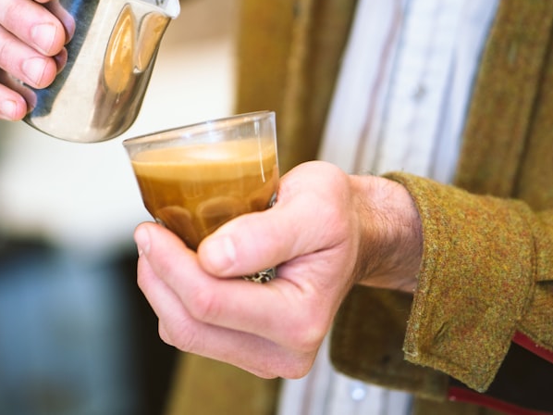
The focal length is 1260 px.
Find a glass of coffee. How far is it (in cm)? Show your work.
Position in the image: (208, 173)
Endpoints: (140, 188), (276, 158)
Size in the image = sqrt((276 - 140)^2 + (188 - 158)^2) = 139 px
Physical size ≈ 6.6 cm
Depth = focal length * physical size / size in the image = 1260 * 6.6 / 139 = 59.8 cm
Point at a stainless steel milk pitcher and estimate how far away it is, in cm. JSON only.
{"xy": [101, 19], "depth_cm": 60.6}
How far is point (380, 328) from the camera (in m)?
0.73
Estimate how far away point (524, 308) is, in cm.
61.6
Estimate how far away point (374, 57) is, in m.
0.77
